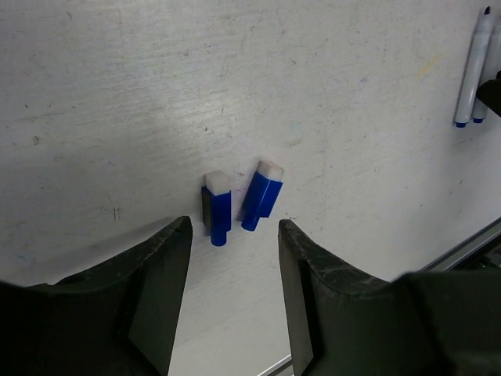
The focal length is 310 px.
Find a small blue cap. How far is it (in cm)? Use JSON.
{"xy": [261, 196], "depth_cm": 16.8}
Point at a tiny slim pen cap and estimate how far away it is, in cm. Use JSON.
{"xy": [216, 193], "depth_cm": 15.1}
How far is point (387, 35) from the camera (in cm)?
18.0
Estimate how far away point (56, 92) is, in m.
0.112
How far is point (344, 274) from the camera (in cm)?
8.0
